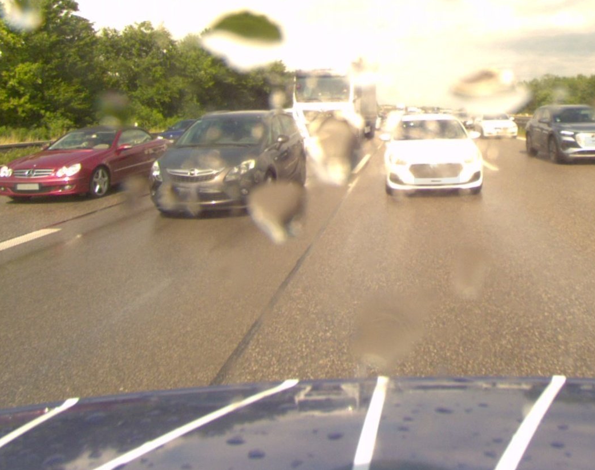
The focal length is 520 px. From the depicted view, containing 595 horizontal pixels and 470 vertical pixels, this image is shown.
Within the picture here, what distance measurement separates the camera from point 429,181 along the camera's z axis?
29.7ft

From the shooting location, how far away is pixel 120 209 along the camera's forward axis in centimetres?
1044

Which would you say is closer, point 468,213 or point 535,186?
point 468,213

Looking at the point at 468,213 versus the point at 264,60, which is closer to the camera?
the point at 468,213

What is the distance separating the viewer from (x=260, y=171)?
8367mm

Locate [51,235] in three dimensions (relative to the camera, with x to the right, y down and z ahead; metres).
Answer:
(-3.39, -0.08, 8.29)

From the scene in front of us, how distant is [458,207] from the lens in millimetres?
8620

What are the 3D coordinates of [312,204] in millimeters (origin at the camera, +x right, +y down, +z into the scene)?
(357, -570, 9658)

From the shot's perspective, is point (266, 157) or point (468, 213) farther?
point (266, 157)

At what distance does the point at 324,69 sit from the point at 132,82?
28389 mm

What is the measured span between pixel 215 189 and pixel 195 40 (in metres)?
46.0

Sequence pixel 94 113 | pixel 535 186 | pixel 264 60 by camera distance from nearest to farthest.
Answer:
1. pixel 535 186
2. pixel 94 113
3. pixel 264 60

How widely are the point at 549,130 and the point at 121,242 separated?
11.2m

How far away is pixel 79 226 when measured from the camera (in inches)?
355

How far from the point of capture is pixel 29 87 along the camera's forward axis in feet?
88.2

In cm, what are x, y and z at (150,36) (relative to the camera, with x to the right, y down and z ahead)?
(-1175, -1616, 4242)

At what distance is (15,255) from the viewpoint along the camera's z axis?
24.4 ft

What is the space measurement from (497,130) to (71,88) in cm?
2252

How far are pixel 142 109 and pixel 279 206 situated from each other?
3285 cm

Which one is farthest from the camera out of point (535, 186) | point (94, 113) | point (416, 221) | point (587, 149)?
point (94, 113)

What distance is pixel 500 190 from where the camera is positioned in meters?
9.97

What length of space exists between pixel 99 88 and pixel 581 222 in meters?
30.2

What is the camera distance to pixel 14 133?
2531 cm
